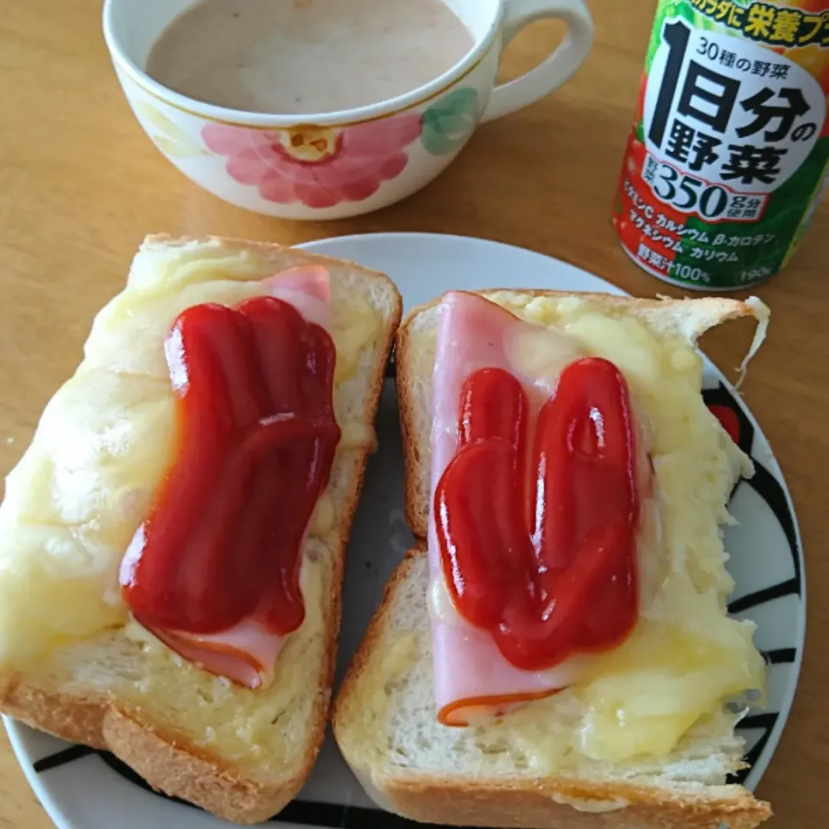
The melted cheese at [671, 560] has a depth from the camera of 31 centimetres.
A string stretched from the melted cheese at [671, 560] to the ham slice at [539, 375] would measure 5 centimetres.
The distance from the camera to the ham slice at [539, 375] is 33 centimetres.
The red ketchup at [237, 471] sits 31 centimetres from the camera.
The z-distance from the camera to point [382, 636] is 32 centimetres.
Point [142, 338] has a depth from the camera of 33 centimetres.
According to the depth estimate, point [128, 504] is 31 centimetres from the camera.
